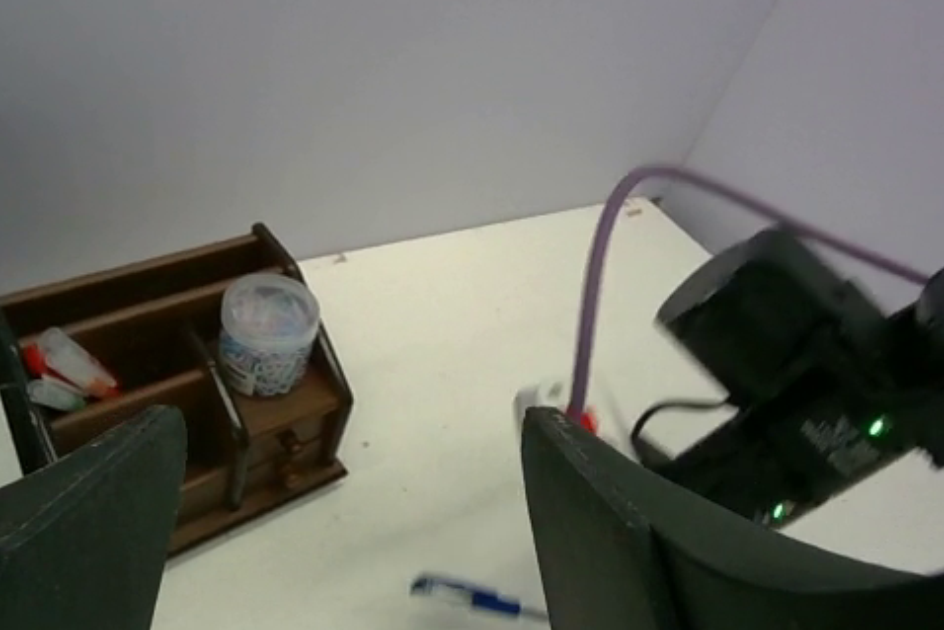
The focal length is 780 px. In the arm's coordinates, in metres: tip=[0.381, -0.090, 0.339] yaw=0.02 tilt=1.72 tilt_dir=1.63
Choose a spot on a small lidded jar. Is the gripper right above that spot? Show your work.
Small lidded jar: at (269, 332)
Going straight down, the gripper lands: below the picture
Gap right in the picture ≈ -0.019 m
Gap up in the picture ≈ 0.246 m
Picture right, in the arm's axes = (cos(yaw), sin(yaw)) = (cos(0.02), sin(0.02)) = (1.000, 0.020)
Picture up, in the arm's axes = (-sin(yaw), cos(yaw)) = (-0.020, 1.000)
Move = gap right · picture right + gap up · picture up = -0.019 · (1.000, 0.020) + 0.246 · (-0.020, 1.000) = (-0.024, 0.246) m
New position = tip + move = (0.381, -0.090) + (-0.024, 0.246) = (0.357, 0.156) m
Length of the move = √((-0.024)² + 0.246²) = 0.247 m
Lined up (within 0.02 m)? 0.247 ≥ 0.02, so no
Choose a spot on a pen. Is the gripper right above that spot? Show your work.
Pen: at (484, 599)
Going straight down, the gripper lands: below the picture
Gap right in the picture ≈ 0.144 m
Gap up in the picture ≈ 0.159 m
Picture right, in the arm's axes = (cos(yaw), sin(yaw)) = (cos(0.02), sin(0.02)) = (1.000, 0.020)
Picture up, in the arm's axes = (-sin(yaw), cos(yaw)) = (-0.020, 1.000)
Move = gap right · picture right + gap up · picture up = 0.144 · (1.000, 0.020) + 0.159 · (-0.020, 1.000) = (0.141, 0.162) m
New position = tip + move = (0.381, -0.090) + (0.141, 0.162) = (0.522, 0.072) m
Length of the move = √(0.141² + 0.162²) = 0.215 m
Lined up (within 0.02 m)? 0.215 ≥ 0.02, so no
